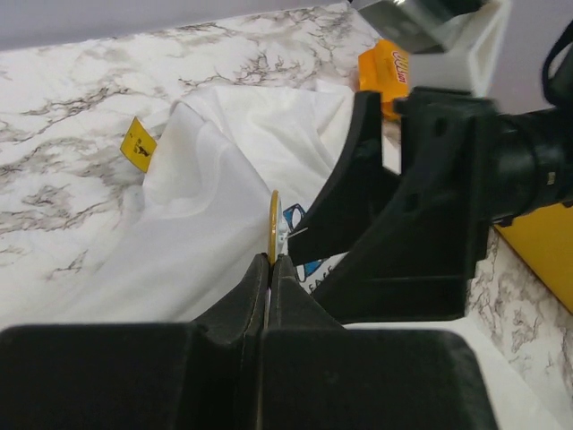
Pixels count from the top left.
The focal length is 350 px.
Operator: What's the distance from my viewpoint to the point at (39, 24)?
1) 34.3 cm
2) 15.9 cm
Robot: 1
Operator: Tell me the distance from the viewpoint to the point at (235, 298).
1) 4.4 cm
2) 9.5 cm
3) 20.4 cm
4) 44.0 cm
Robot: 2
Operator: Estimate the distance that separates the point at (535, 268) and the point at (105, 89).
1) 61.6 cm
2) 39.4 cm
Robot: 1
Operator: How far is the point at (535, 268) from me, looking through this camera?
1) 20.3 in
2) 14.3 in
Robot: 1
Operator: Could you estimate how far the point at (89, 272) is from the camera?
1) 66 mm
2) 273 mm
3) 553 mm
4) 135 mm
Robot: 2
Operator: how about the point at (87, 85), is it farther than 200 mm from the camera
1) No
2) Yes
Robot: 2
